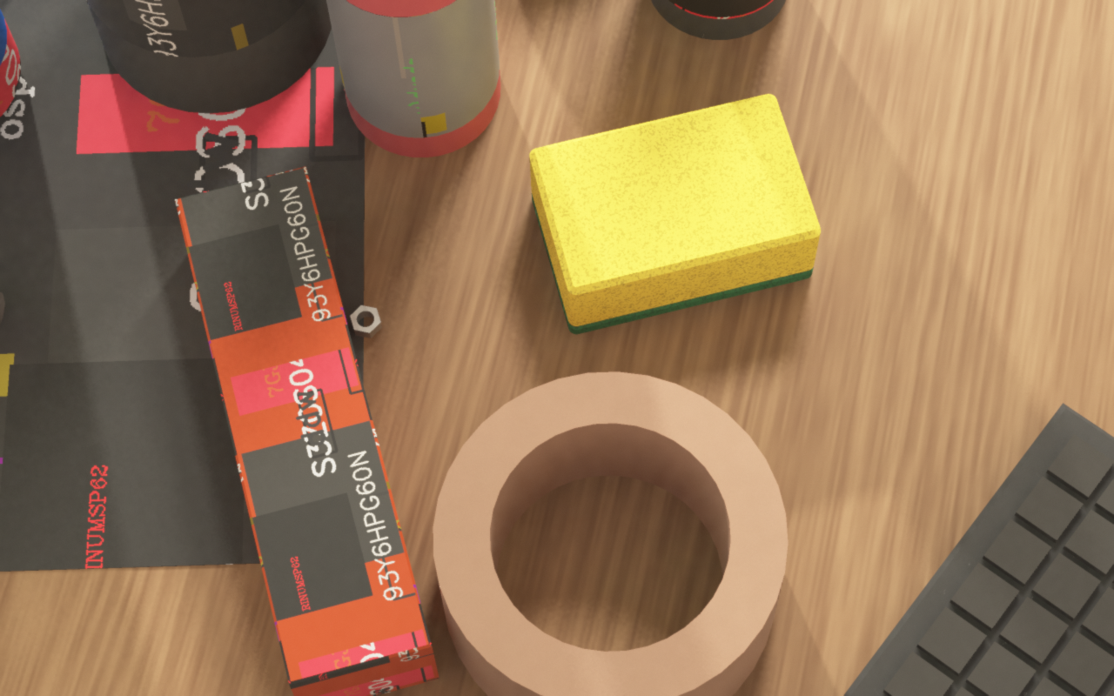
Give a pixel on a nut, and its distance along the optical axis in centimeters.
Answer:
[364,313], 81.2 centimeters

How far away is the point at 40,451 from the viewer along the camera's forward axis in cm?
79.6

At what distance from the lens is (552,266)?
32.15 inches

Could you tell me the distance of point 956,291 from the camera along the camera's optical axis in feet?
2.678

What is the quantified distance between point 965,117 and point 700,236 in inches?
4.89

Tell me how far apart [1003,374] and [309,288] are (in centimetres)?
24.1

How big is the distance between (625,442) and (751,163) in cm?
11.1

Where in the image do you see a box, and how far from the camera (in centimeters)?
(305, 441), 75.5 centimeters

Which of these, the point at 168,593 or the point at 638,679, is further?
the point at 168,593

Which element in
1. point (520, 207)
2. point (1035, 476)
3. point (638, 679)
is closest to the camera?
point (638, 679)

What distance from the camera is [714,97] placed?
2.785ft

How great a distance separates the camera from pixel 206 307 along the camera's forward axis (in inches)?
30.50

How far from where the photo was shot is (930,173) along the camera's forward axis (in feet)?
2.739

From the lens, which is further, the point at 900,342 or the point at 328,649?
the point at 900,342

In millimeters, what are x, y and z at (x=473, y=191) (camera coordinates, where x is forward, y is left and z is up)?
(835, 30, 56)

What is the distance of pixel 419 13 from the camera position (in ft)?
2.466

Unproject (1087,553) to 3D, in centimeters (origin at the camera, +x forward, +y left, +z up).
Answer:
(75.9, -17.4, -6.7)

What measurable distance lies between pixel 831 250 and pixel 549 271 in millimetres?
100

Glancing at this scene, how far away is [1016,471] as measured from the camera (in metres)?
0.775
